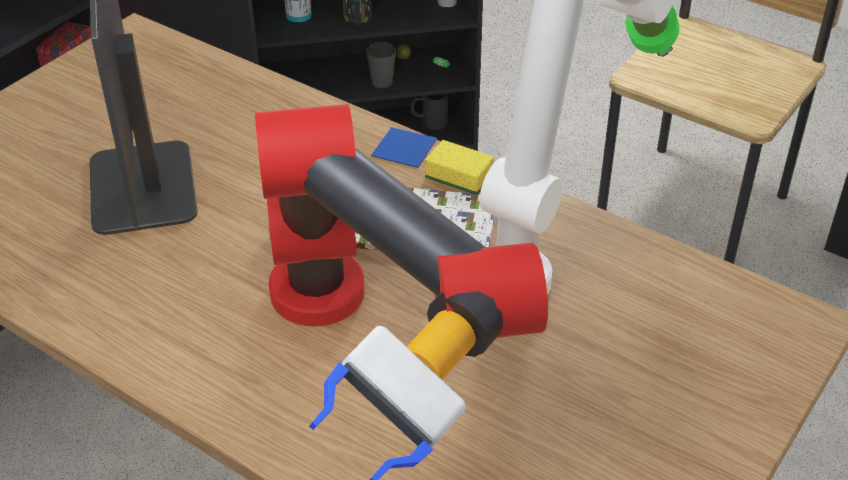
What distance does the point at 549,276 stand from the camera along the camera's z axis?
1.734m

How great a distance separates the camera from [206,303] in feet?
5.710

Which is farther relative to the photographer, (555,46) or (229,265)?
(229,265)

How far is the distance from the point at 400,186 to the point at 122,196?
0.690 meters

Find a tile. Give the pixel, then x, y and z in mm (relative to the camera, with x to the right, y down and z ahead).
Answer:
(404, 147), at (-34, -162, 2022)

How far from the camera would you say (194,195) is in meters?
1.915

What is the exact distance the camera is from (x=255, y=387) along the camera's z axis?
5.302ft

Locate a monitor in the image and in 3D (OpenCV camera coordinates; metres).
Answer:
[127, 112], at (-0.460, -0.198, 1.798)

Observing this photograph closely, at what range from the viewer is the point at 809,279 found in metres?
3.057

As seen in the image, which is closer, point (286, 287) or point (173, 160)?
point (286, 287)

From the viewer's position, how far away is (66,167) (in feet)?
6.523

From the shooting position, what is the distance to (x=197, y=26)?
2729 mm

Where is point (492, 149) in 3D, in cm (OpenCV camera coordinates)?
(20.6, -27.2, 348.3)

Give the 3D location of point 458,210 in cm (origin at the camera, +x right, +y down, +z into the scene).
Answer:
(5.6, -4.8, 187.8)

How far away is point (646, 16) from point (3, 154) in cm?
112.1

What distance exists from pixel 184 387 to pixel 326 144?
43.8 cm

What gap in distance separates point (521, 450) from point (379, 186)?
0.412 metres

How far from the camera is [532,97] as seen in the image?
154.8 cm

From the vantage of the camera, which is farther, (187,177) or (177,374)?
(187,177)
